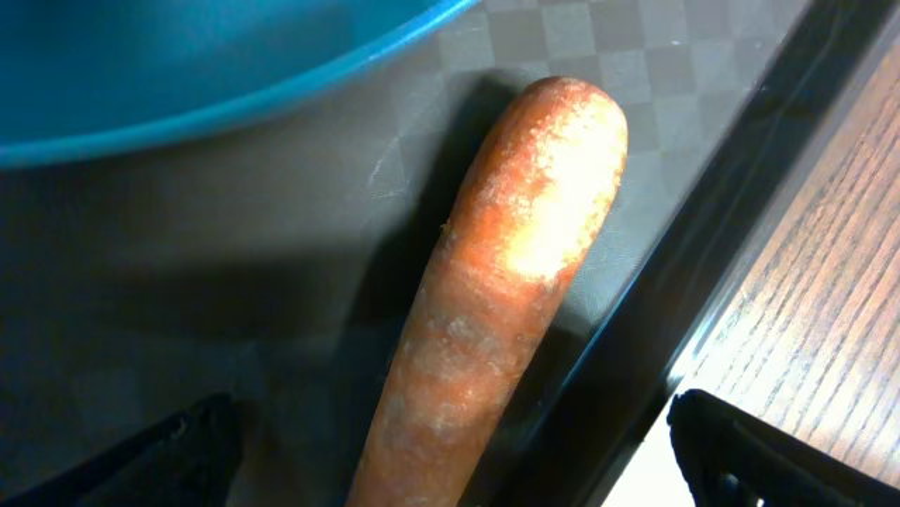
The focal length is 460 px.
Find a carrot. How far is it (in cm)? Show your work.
Location: (539, 189)
Edges: (425, 273), (544, 332)
Size in the image = √((544 − 425)² + (332 − 273)²) = 133 px
Actual size ≈ 2.5 cm
Depth = focal length × actual size ÷ size in the image = 460 × 2.5 ÷ 133 = 8.6 cm
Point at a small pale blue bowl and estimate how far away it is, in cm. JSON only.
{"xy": [132, 75], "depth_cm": 9.0}
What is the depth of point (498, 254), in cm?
7.9
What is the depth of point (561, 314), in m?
0.109
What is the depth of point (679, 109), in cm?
11.3
